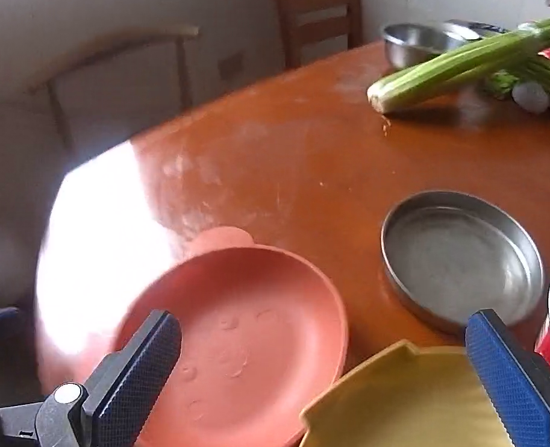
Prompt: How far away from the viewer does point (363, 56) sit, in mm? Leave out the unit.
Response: 601

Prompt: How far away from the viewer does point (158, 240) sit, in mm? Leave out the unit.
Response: 301

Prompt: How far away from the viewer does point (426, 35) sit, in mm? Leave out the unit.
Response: 555

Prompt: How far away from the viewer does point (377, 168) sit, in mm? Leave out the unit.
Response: 361

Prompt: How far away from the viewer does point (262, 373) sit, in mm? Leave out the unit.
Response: 213

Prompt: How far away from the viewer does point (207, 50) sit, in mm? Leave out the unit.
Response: 1166

